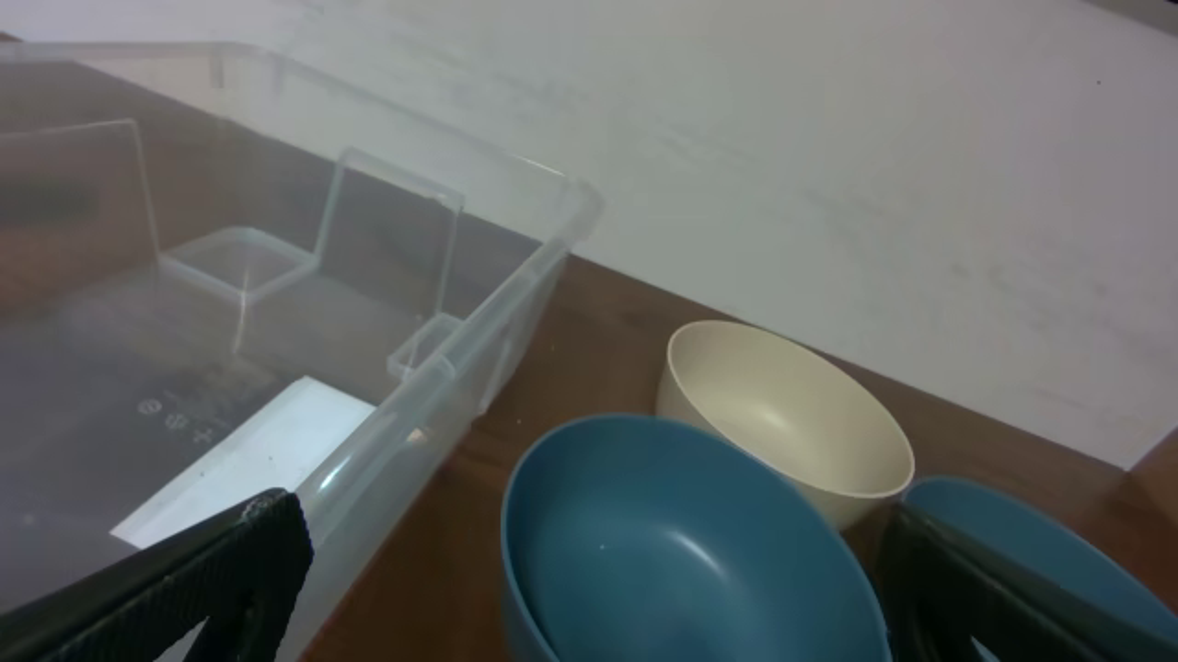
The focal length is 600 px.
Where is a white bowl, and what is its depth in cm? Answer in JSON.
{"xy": [750, 387], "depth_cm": 46.0}
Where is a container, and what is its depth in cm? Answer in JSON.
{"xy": [284, 254], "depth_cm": 42.6}
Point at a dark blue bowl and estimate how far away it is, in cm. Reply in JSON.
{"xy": [676, 563], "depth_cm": 31.3}
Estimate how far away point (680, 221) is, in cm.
57.3
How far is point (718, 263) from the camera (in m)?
0.586
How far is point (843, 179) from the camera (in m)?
0.529
